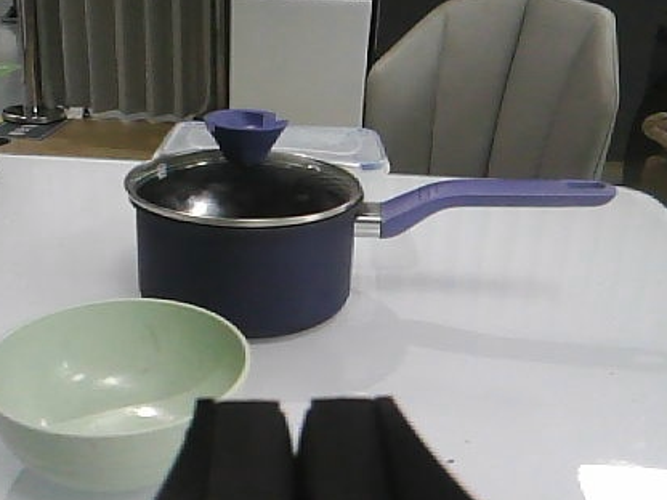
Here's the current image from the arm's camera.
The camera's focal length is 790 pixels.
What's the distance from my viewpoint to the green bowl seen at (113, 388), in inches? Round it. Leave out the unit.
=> 18
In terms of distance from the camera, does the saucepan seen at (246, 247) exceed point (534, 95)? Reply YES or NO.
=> NO.
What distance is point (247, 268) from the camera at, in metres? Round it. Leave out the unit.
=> 0.52
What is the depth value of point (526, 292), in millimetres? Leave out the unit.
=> 653
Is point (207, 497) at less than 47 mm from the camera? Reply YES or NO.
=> NO.
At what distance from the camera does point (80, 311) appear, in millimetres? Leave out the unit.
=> 456
